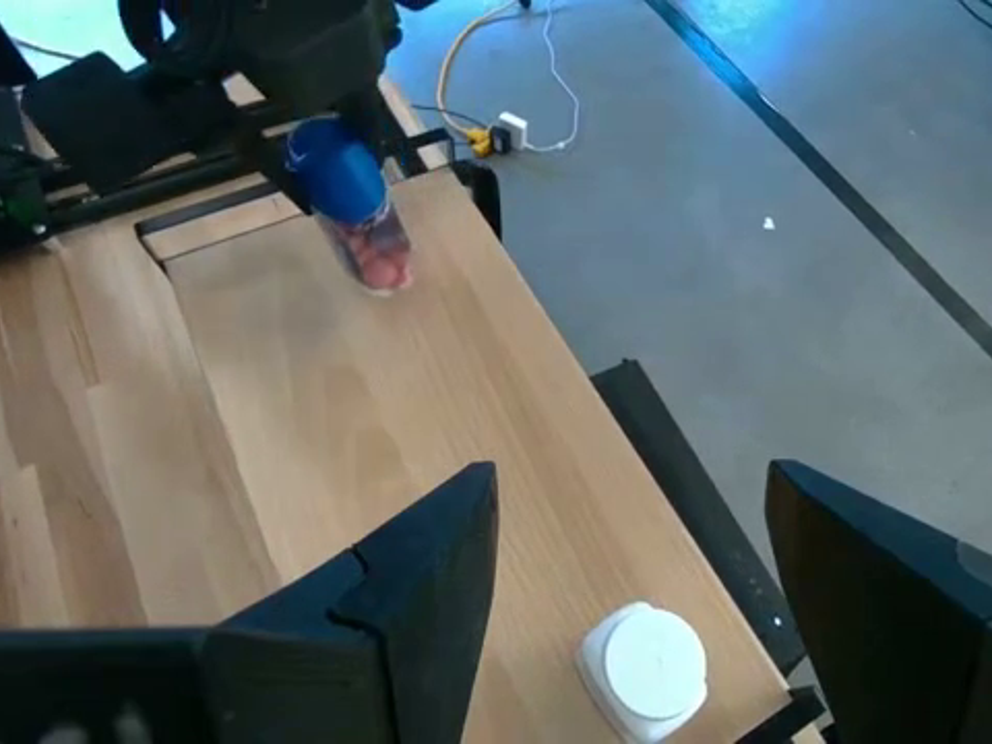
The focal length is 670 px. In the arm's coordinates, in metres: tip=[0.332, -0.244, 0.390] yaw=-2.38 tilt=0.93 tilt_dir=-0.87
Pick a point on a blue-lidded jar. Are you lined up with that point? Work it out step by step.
Blue-lidded jar: pixel (329, 158)
Going straight down, the gripper lands at: (559, 687)
Error right in the image ≈ -0.127 m
Error up in the image ≈ 0.223 m
Image right, in the arm's axes = (cos(yaw), sin(yaw)) = (cos(-2.38), sin(-2.38)) = (-0.724, -0.690)
Image up, in the arm's axes = (-sin(yaw), cos(yaw)) = (0.690, -0.724)
Move = error right × image right + error up × image up = -0.127 × (-0.724, -0.690) + 0.223 × (0.690, -0.724) = (0.246, -0.074) m
New position = tip + move = (0.332, -0.244) + (0.246, -0.074) = (0.578, -0.318) m
Distance to move = √(0.246² + (-0.074)²) = 0.257 m
Lined up (within 0.02 m)? 0.257 ≥ 0.02, so no
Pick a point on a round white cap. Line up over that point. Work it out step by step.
Round white cap: pixel (656, 664)
Going straight down, the gripper lands at: (559, 687)
Error right in the image ≈ 0.031 m
Error up in the image ≈ -0.002 m
Image right, in the arm's axes = (cos(yaw), sin(yaw)) = (cos(-2.38), sin(-2.38)) = (-0.724, -0.690)
Image up, in the arm's axes = (-sin(yaw), cos(yaw)) = (0.690, -0.724)
Move = error right × image right + error up × image up = 0.031 × (-0.724, -0.690) + (-0.002) × (0.690, -0.724) = (-0.024, -0.020) m
New position = tip + move = (0.332, -0.244) + (-0.024, -0.020) = (0.308, -0.264) m
Distance to move = √((-0.024)² + (-0.020)²) = 0.031 m
Lined up before the move (within 0.02 m)? 0.031 ≥ 0.02, so no
